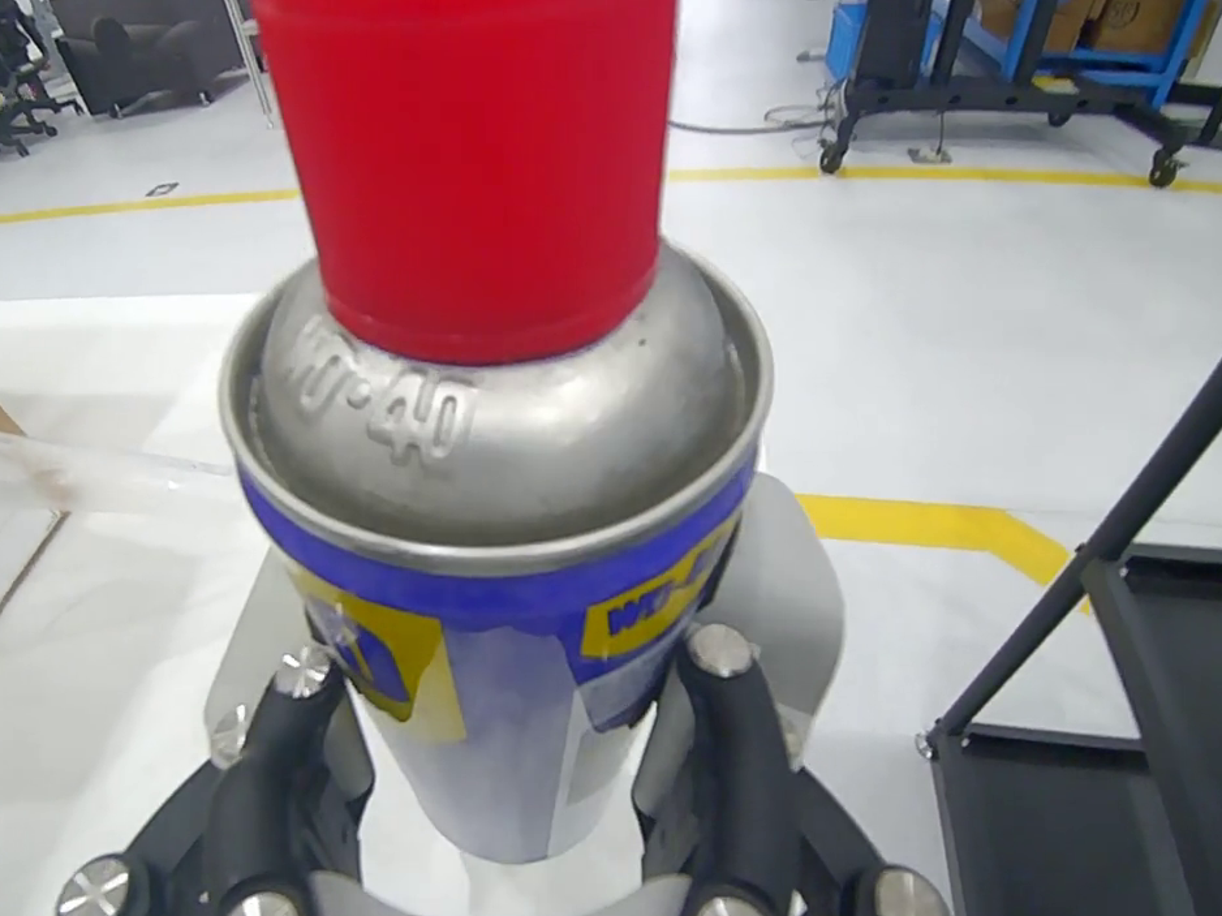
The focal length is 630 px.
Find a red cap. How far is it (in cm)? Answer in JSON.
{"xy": [472, 59], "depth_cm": 4.3}
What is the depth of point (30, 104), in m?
3.463
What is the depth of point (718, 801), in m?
0.071
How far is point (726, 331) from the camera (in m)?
0.078
